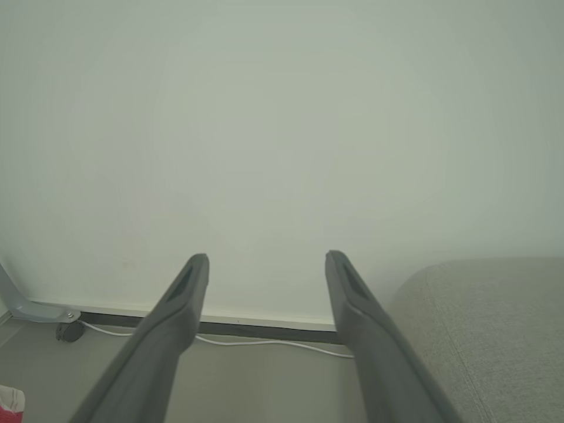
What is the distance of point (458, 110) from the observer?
1.517ft

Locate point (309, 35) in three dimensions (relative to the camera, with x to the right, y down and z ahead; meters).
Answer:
(0.040, -0.256, 0.443)

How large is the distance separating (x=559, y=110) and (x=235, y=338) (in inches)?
29.84

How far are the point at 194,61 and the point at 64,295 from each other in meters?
0.728

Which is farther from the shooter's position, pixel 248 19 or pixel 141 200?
pixel 141 200

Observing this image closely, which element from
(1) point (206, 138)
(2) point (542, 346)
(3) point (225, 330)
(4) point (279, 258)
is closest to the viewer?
(2) point (542, 346)

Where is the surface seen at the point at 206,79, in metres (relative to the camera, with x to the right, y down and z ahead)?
(-0.124, -0.217, 0.483)

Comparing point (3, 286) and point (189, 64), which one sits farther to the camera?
point (3, 286)

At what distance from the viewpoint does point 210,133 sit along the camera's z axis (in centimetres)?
52.0

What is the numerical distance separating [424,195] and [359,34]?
0.913 ft

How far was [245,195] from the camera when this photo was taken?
56.3 cm

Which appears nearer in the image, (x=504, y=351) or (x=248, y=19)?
(x=504, y=351)

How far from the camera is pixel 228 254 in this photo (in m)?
0.628

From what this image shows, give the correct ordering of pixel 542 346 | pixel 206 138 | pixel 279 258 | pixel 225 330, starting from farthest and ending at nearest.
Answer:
pixel 225 330, pixel 279 258, pixel 206 138, pixel 542 346

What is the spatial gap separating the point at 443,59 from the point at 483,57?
0.171 feet

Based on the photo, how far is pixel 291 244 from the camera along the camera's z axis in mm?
599

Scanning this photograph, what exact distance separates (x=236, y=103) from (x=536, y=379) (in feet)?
1.650

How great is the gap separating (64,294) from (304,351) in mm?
675

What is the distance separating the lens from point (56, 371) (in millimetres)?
626

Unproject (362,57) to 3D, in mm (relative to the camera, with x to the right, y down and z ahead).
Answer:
(116, -225, 448)

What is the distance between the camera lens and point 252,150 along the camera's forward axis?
0.525 m

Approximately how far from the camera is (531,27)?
40.7 centimetres

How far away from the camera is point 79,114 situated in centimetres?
53.0
